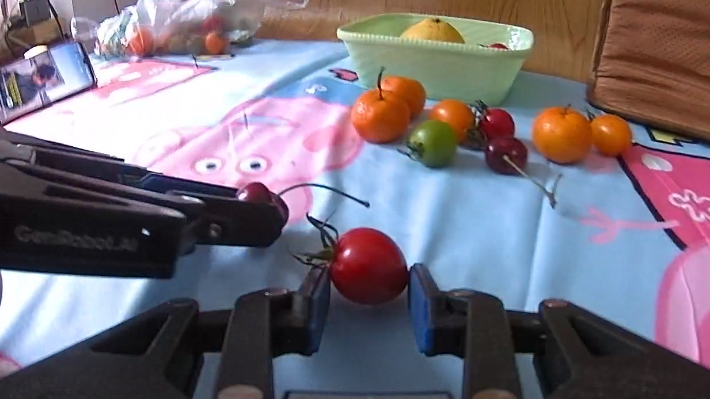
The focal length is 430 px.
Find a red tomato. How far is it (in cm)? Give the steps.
Location: (369, 269)
Endpoints: (330, 266), (406, 266)
Span in pixels = 406 - 330 = 76 px
Actual span ≈ 2.4 cm
Depth = focal length × actual span / span in pixels = 430 × 2.4 / 76 = 13.6 cm
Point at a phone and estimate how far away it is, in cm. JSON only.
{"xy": [26, 84], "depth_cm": 33.7}
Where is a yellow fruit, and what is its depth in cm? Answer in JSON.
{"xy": [436, 30], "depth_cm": 32.7}
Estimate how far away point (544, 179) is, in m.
0.239
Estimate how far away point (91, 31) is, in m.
0.493
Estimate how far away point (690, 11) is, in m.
0.347
